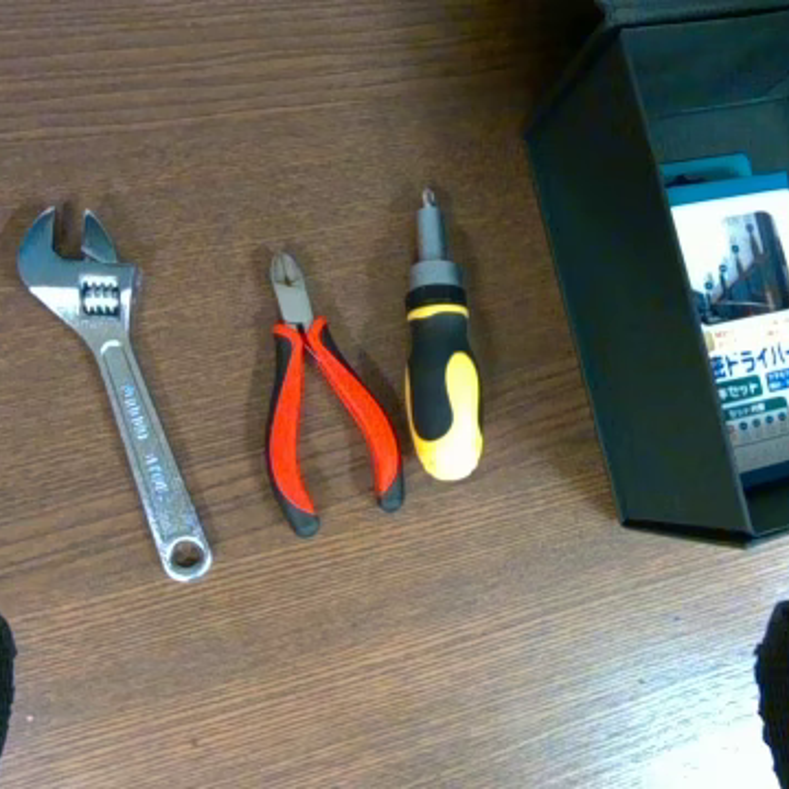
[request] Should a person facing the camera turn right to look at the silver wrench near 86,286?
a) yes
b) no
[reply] a) yes
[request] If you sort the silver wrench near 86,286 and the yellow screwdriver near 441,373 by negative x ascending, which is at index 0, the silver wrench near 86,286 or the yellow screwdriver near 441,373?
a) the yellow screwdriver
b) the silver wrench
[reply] a) the yellow screwdriver
